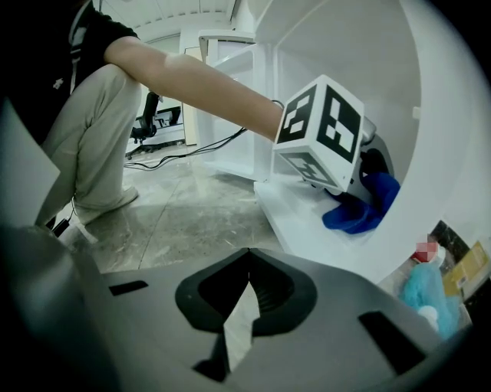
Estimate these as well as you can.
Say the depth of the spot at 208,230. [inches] 9.1 in.
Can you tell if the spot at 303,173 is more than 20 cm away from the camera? No.
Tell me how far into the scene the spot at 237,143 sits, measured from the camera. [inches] 13.7 in.
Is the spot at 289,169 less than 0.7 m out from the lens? Yes.
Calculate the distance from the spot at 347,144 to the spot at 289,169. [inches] 7.8 in.
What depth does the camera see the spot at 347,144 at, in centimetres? 7.7 cm.
